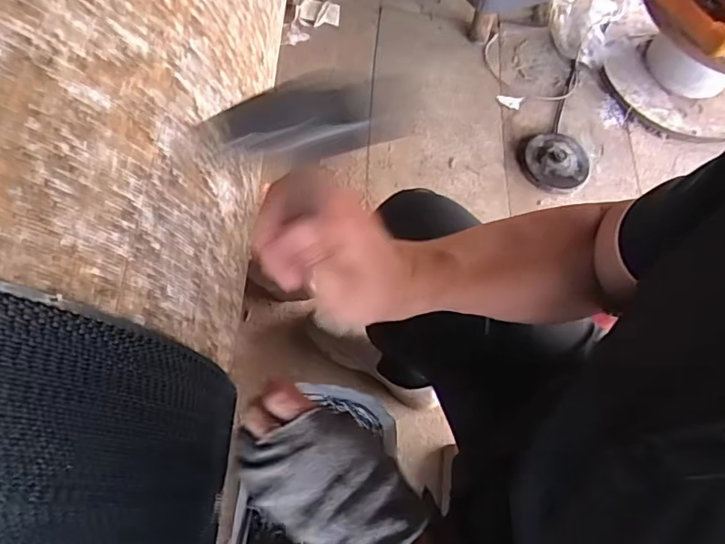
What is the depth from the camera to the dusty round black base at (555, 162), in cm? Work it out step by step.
Edge pixels: (520, 162), (591, 162)
Real size parallel to the image plane ≈ 15.4 cm
Apparent size = 591 − 520 = 71 px
Focal length ≈ 540 px
Distance from the camera = focal length × real size / apparent size = 540 × 15.4 / 71 = 117.1 cm
